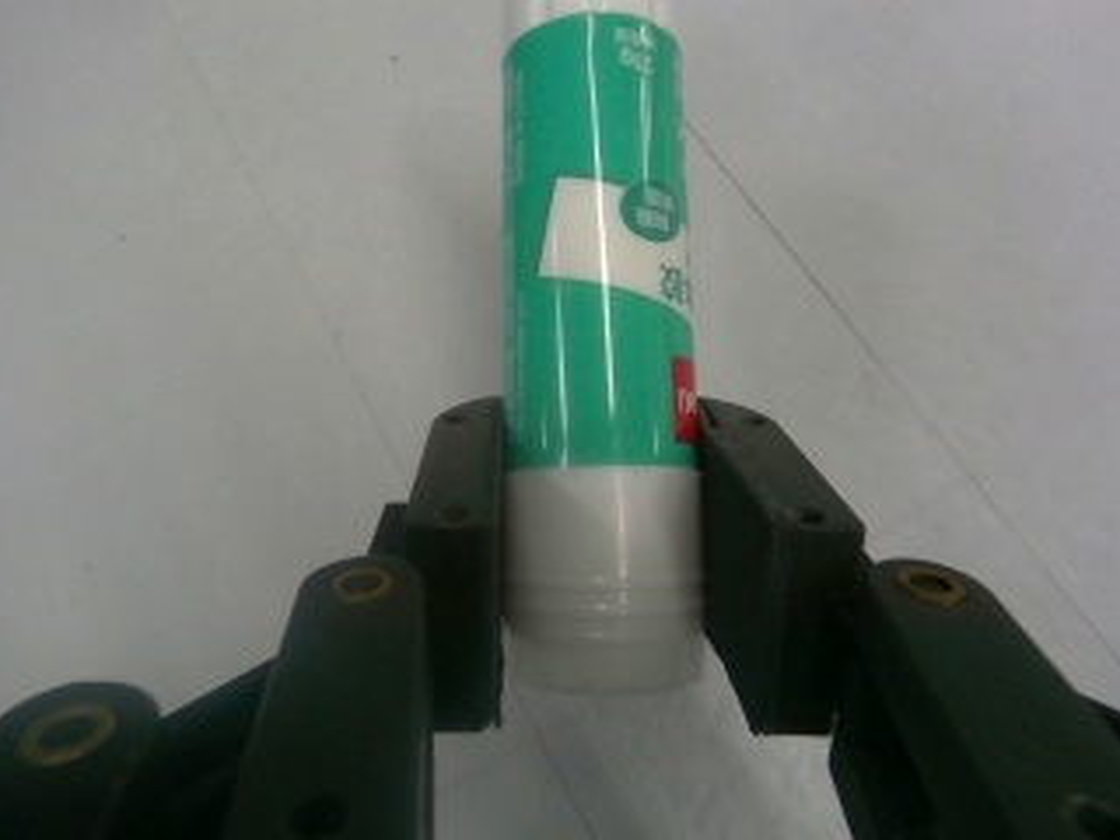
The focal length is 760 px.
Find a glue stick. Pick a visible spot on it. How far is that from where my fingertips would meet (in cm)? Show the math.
Where the fingertips would meet: at (591, 463), depth ~ 11.2 cm
Glue stick: at (600, 376), depth ~ 8.0 cm
Ahead = object depth - fingertip depth = 8.0 - 11.2 = -3.2 cm
Right of the fingertips ~ -0.2 cm
Down from the fingertips ~ -1.1 cm
Straight-line distance = sqrt(ahead**2 + right**2 + down**2) = sqrt((-3.2)**2 + (-0.2)**2 + (-1.1)**2) = 3.4 cm
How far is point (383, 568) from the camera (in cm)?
6.9
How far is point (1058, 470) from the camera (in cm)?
13.8
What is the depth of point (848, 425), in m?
0.146
